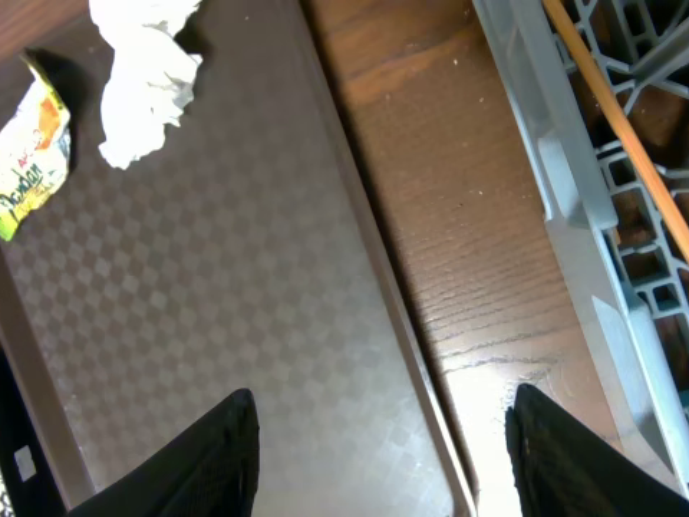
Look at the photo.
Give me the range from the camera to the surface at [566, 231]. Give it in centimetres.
19.5 cm

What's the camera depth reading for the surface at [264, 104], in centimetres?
28.6 cm

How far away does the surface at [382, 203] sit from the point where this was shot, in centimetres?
27.4 cm

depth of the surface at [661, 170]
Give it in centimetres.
21.3 cm

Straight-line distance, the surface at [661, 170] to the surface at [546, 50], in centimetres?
10.9 cm

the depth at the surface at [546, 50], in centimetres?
15.0 cm

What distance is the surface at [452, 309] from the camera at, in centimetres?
26.9 cm

